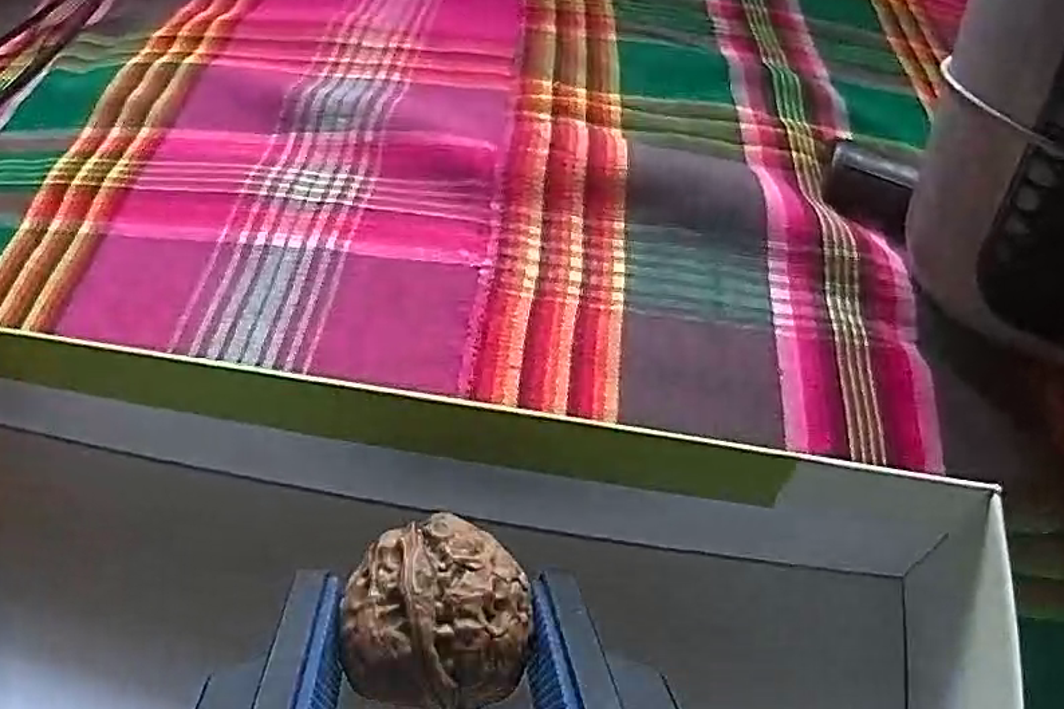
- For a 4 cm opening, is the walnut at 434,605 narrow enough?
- Yes
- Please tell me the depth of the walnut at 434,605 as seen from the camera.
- 10.6 cm
